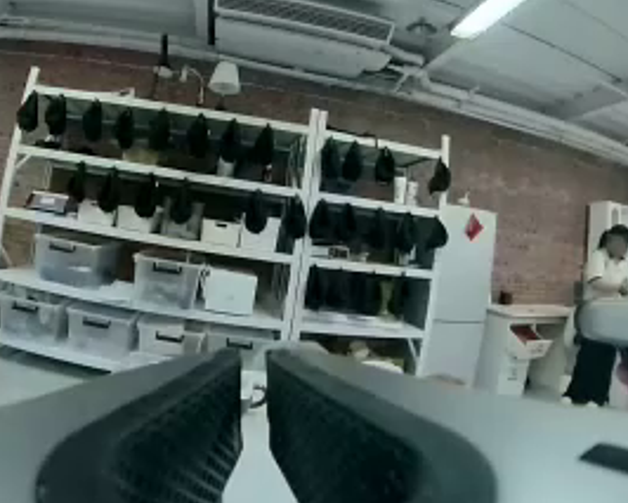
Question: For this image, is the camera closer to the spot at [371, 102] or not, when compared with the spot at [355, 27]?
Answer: No.

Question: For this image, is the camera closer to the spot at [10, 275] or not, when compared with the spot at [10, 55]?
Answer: Yes.

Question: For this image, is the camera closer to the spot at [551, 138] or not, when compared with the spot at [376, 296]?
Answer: No.

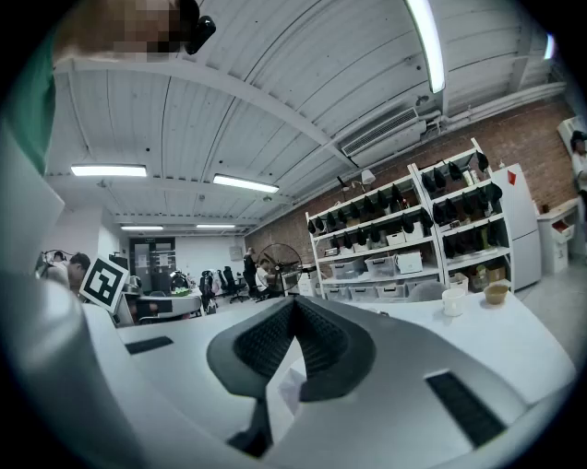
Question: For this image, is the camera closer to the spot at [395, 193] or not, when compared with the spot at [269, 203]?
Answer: Yes.

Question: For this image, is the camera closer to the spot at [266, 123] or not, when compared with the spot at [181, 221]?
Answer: Yes.

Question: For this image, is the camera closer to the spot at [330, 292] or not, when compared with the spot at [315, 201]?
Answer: Yes.

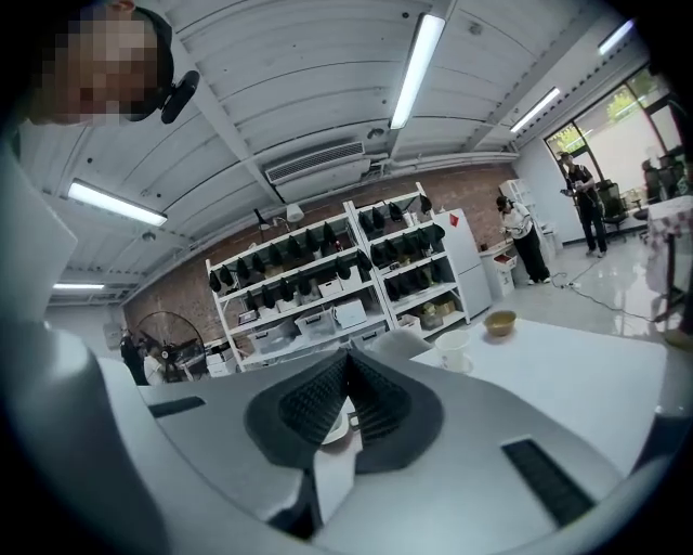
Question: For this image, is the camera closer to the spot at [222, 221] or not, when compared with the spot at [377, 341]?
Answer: No.

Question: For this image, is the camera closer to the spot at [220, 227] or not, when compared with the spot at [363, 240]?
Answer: No.

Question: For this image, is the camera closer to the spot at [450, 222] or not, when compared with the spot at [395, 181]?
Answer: Yes.

